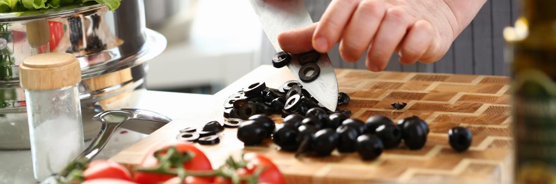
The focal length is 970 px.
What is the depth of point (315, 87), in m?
0.84
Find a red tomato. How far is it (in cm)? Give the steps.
Pixel: (106, 171)
Endpoints: (85, 169), (130, 174)
Apparent size = √((130 − 85)² + (174 − 169)²) = 45 px
True size ≈ 3.0 cm
Distance from the camera = focal length × true size / apparent size = 970 × 3.0 / 45 = 64.7 cm
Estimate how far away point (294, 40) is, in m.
0.84
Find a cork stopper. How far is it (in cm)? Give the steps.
Pixel: (49, 71)
Endpoints: (19, 74), (81, 68)
Apparent size = √((81 − 19)² + (74 − 68)²) = 62 px
True size ≈ 4.8 cm
Distance from the camera = focal length × true size / apparent size = 970 × 4.8 / 62 = 75.1 cm
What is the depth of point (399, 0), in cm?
85.0
